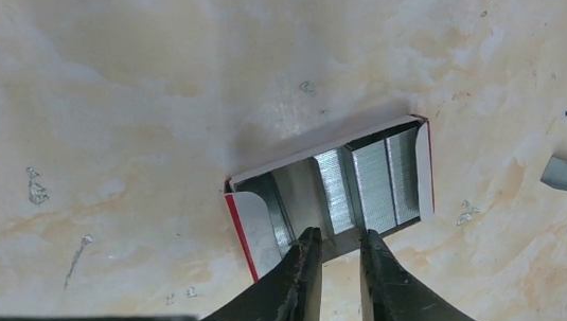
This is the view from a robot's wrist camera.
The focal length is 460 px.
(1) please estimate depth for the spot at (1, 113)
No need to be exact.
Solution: 0.12 meters.
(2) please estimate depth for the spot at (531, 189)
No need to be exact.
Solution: 0.20 meters.
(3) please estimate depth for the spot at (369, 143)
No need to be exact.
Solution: 0.15 meters.
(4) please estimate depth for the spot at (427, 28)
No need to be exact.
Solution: 0.15 meters.
